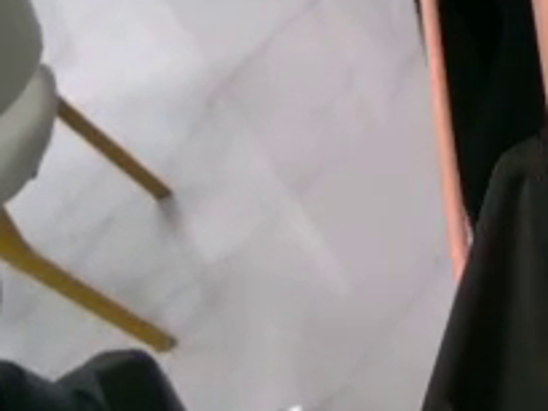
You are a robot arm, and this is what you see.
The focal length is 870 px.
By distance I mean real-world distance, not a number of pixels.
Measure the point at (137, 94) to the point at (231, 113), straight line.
Roughly 0.35 m in a straight line.
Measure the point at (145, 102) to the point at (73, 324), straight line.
Roughly 0.66 m in a straight line.
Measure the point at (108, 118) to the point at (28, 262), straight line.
Roughly 0.89 m in a straight line.
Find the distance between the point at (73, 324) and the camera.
Somewhere near 1.83 m.
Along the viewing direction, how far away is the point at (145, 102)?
Approximately 2.26 m.
